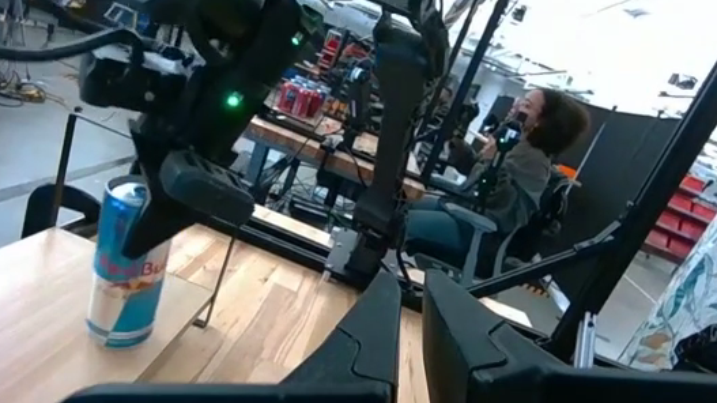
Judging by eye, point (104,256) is thirty-four centimetres from the camera.
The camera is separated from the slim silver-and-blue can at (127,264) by thirty-four centimetres.
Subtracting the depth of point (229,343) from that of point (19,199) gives one hundred eighty-three centimetres.
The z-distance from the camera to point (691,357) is seventy-three centimetres.
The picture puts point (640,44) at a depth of four hundred forty-six centimetres.
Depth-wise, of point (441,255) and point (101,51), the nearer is point (101,51).
